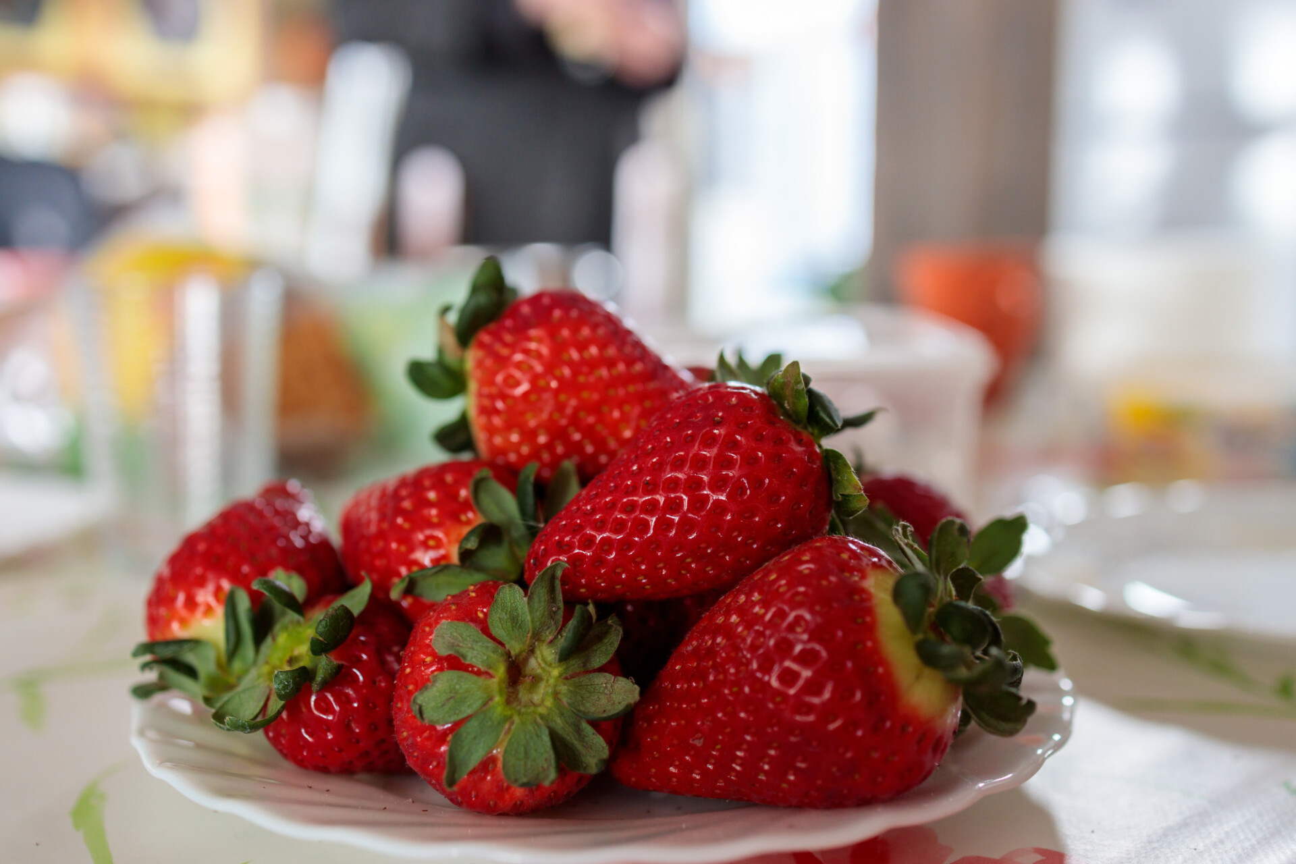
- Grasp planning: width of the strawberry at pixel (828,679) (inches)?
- approximately 1.7 in
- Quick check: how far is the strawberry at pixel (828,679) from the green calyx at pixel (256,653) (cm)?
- approximately 11.1 cm
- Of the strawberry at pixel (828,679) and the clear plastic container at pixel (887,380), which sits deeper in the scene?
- the clear plastic container
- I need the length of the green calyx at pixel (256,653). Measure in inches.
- approximately 1.8 in
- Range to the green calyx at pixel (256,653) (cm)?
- approximately 29.3 cm
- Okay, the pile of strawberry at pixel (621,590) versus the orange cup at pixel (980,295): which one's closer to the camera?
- the pile of strawberry
